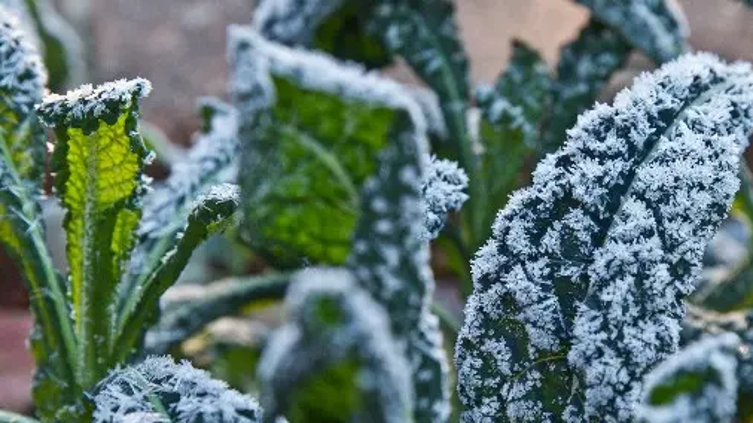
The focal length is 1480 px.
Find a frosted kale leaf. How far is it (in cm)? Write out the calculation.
Position in the image: (98, 204)
Edges: (87, 386), (101, 85)
Size in the image = sqrt((101 - 87)^2 + (386 - 85)^2) = 301 px
Real size ≈ 11.0 cm
Distance from the camera = focal length * real size / size in the image = 1480 * 11.0 / 301 = 54.1 cm
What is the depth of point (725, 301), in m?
0.758
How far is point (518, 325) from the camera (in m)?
0.489
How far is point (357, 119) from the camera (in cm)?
40.6
